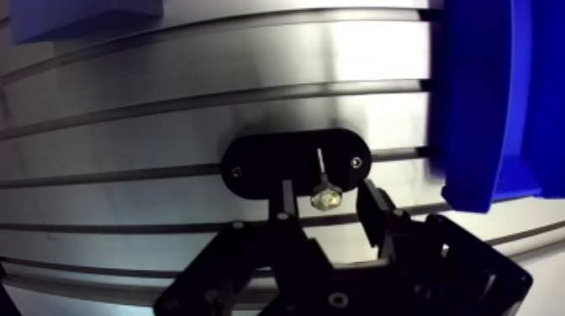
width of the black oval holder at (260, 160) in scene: 0.043 m
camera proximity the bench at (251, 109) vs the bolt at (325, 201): the bolt
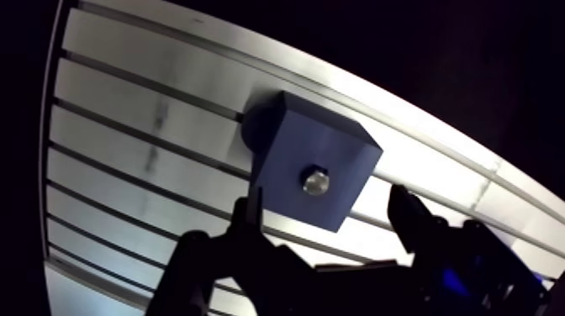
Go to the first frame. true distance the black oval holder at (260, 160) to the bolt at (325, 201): 0.058 m
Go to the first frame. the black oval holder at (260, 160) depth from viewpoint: 0.217 m
